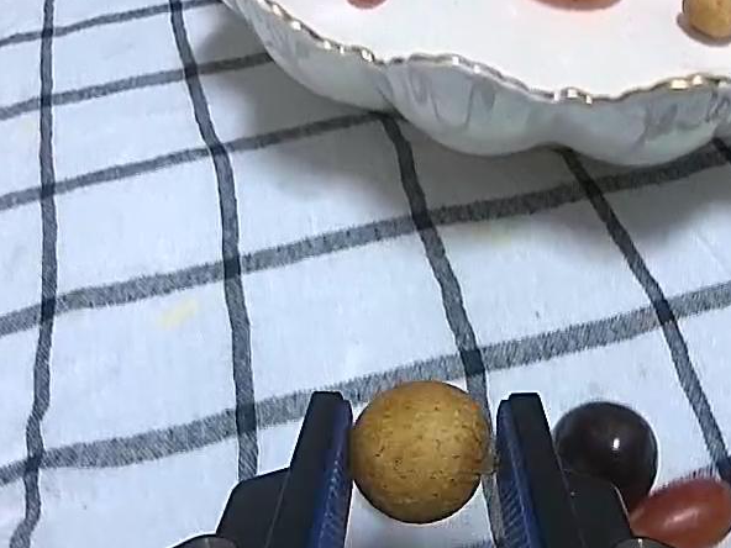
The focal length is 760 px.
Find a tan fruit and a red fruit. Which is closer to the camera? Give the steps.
Tan fruit: pixel (422, 451), depth ≈ 10.7 cm
Red fruit: pixel (682, 515), depth ≈ 16.2 cm
Compare the depths: 10.7 < 16.2
Closer to the camera: tan fruit
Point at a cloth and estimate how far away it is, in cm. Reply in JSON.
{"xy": [64, 246], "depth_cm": 22.8}
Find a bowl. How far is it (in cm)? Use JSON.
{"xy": [682, 112], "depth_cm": 19.4}
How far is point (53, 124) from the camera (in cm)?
26.6
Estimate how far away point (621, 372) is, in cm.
20.4
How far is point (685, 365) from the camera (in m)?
0.20
